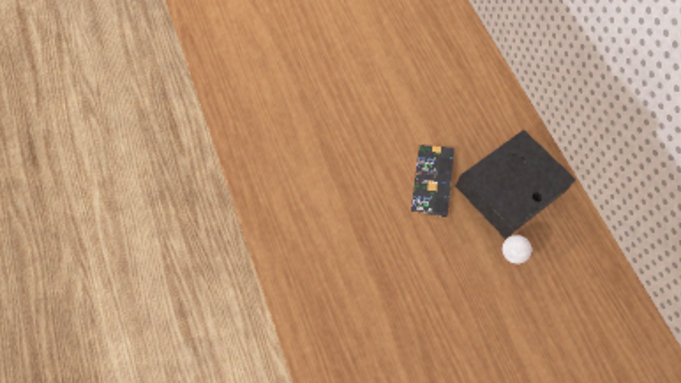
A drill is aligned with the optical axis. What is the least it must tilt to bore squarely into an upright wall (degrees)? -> 63°
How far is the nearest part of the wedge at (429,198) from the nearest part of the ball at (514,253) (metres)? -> 0.09 m
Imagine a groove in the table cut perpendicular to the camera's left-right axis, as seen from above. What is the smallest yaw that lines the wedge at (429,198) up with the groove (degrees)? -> 5°
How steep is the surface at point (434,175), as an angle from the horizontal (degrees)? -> 8°
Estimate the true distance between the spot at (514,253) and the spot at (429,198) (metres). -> 0.15 m
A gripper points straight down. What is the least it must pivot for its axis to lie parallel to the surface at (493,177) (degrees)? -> 90°
